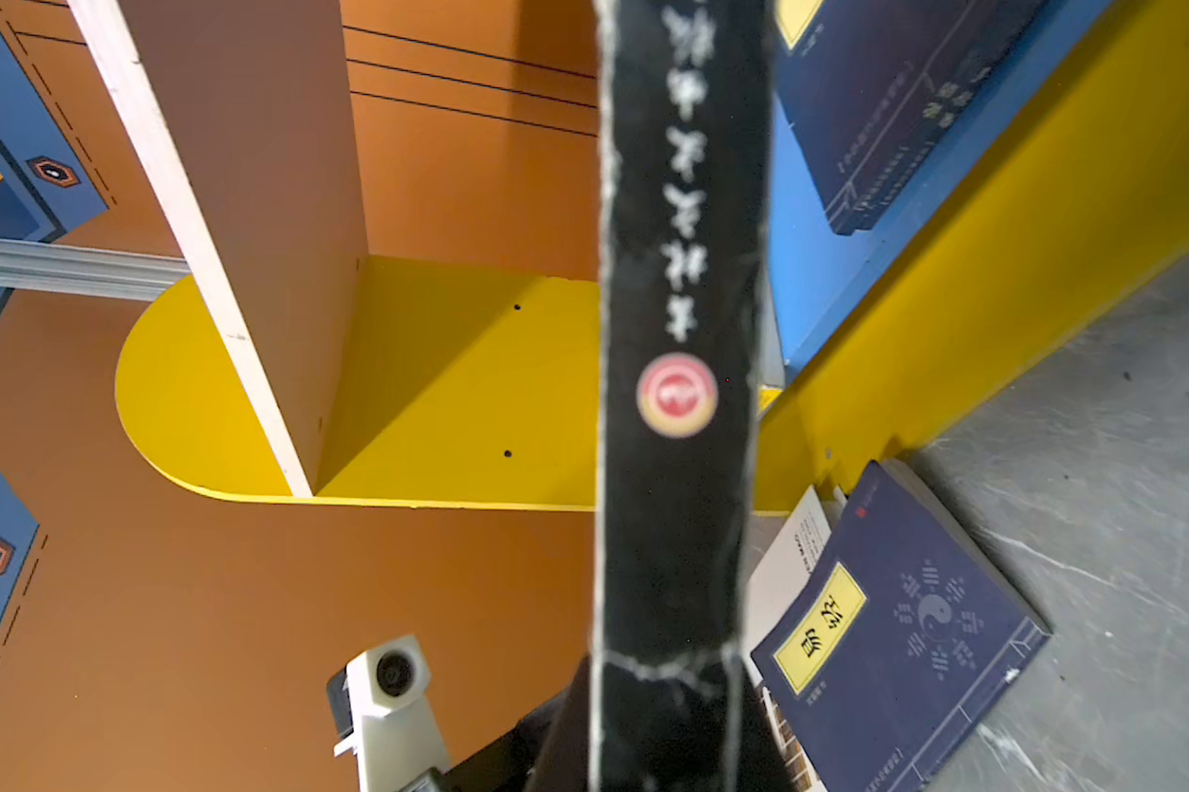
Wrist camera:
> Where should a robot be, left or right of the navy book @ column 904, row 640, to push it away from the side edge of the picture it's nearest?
Right.
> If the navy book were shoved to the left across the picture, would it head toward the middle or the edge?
The middle.
